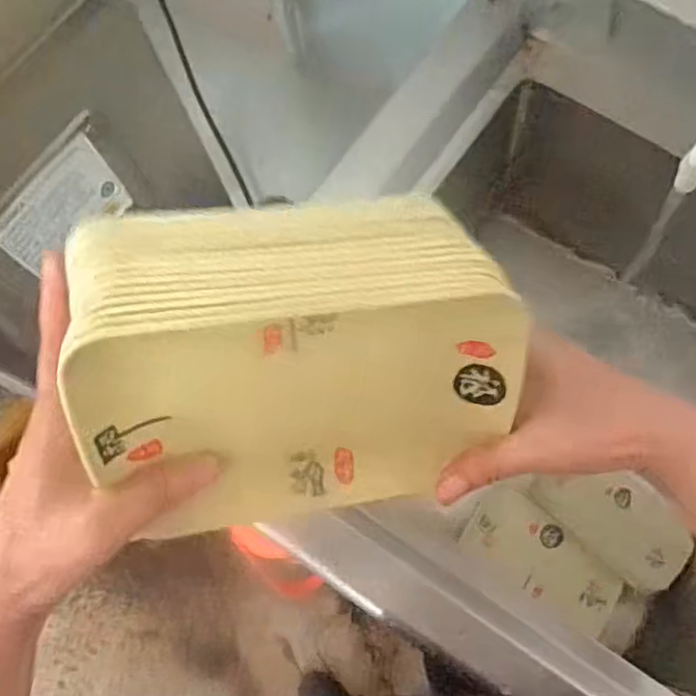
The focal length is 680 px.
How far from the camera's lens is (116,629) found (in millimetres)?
1322

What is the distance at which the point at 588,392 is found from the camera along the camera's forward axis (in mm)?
321

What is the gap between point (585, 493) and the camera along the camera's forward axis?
2.594ft

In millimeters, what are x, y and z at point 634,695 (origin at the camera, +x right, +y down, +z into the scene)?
(238, 288, 513)

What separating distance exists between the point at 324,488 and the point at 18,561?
0.448ft

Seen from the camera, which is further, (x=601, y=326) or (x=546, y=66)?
(x=601, y=326)

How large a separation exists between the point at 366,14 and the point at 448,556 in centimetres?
69.6

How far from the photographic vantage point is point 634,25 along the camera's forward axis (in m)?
0.668

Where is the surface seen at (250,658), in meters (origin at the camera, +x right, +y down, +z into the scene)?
(-0.180, 0.591, 1.238)

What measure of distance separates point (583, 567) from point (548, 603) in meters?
0.058

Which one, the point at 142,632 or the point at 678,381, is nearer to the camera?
the point at 678,381

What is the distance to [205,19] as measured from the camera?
1.234 m

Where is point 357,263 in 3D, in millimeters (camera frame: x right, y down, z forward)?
(6, -34, 292)

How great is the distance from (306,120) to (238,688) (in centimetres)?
102.7

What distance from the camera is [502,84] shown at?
2.364 ft

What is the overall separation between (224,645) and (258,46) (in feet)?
3.632

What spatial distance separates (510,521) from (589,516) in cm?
10.3

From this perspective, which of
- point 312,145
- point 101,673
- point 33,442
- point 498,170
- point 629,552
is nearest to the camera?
point 33,442

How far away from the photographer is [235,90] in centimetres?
120.3

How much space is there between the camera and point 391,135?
2.263 ft

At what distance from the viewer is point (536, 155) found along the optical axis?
0.819m

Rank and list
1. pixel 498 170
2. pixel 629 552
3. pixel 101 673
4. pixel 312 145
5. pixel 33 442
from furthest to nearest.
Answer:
pixel 101 673 > pixel 312 145 > pixel 498 170 > pixel 629 552 > pixel 33 442

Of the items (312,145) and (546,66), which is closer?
(546,66)
